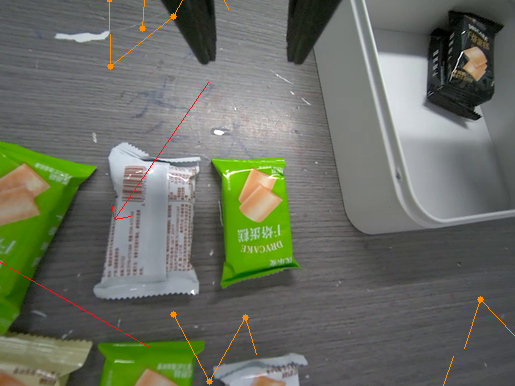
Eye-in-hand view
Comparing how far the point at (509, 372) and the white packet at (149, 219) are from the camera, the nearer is the white packet at (149, 219).
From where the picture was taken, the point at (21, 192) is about 12.1 cm away.
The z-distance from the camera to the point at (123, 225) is 12.9 cm.
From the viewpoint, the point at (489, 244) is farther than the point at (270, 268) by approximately 8.3 cm.
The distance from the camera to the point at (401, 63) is 24.8 cm.
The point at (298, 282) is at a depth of 17.1 cm.
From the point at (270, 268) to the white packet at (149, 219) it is 7.8 cm.
